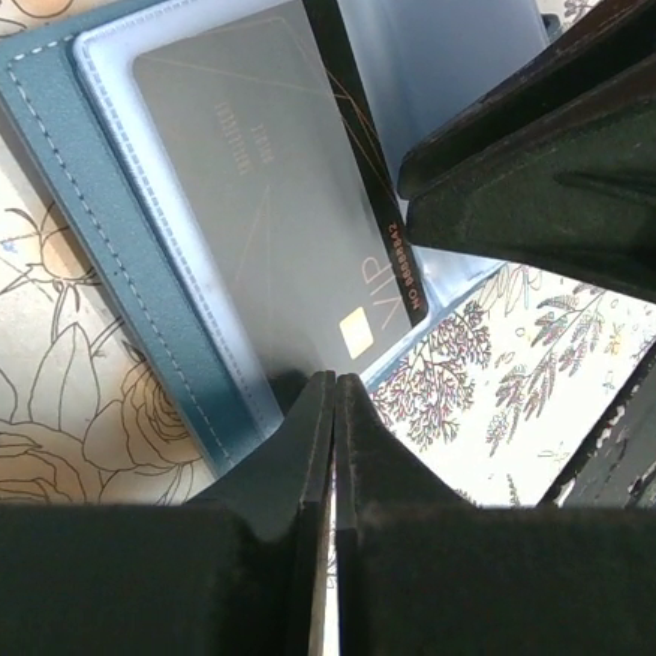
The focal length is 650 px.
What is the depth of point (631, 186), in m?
0.137
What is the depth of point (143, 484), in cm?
12.9
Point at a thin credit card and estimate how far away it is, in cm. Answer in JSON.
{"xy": [252, 93], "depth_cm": 13.1}
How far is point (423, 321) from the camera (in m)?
0.172
